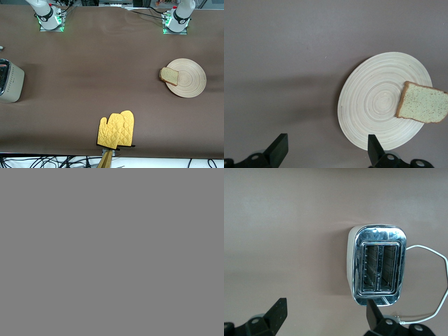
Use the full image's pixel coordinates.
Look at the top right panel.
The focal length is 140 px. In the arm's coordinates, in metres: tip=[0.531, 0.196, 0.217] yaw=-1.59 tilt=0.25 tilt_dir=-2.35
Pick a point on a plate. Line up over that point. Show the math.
Plate: at (370, 101)
Going straight down, the gripper lands at: (318, 88)
Gap right in the picture ~ 0.151 m
Gap up in the picture ~ -0.048 m
Picture right, in the arm's axes = (cos(yaw), sin(yaw)) = (cos(-1.59), sin(-1.59)) = (-0.019, -1.000)
Picture up, in the arm's axes = (-sin(yaw), cos(yaw)) = (1.000, -0.019)
Move = gap right * picture right + gap up * picture up = 0.151 * (-0.019, -1.000) + (-0.048) * (1.000, -0.019) = (-0.051, -0.150) m
Goal = tip + move = (0.531, 0.196) + (-0.051, -0.150) = (0.480, 0.046) m
Length of the move = sqrt((-0.051)**2 + (-0.150)**2) = 0.158 m
Lined up before the move (within 0.02 m)? 0.158 >= 0.02, so no
